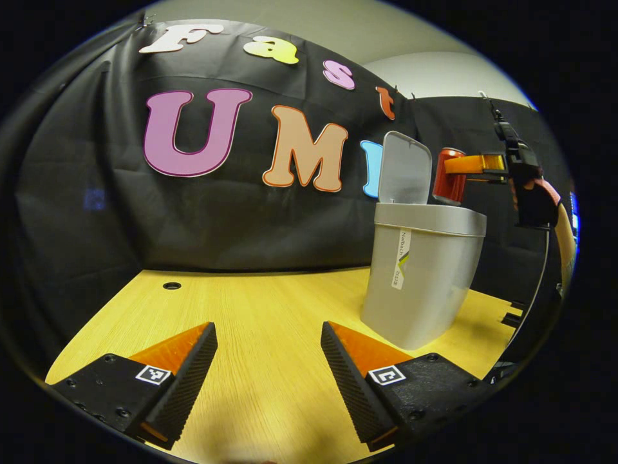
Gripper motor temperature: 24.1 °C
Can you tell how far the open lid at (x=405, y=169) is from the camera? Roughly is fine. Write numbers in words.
Four hundred nine millimetres
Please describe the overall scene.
A two-fingered gripper with black and orange parts faces a light wooden table, on which a grey bin stands with its lid open. Behind the table, large colourful letters are displayed on a black fabric backdrop. On the right, a second gripper holds a red cylindrical can near the bin.
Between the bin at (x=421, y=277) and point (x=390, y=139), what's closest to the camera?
The bin at (x=421, y=277)
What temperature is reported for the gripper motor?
The reported gripper motor temperature is 24.1 °C.
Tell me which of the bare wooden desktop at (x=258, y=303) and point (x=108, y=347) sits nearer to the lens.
Point (x=108, y=347)
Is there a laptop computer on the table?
No, there is no laptop computer on the table.
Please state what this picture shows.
The picture shows a wide-angle view of a wooden table with a grey bin on it, a red can held by another gripper at the right, and colourful letters on a black backdrop.
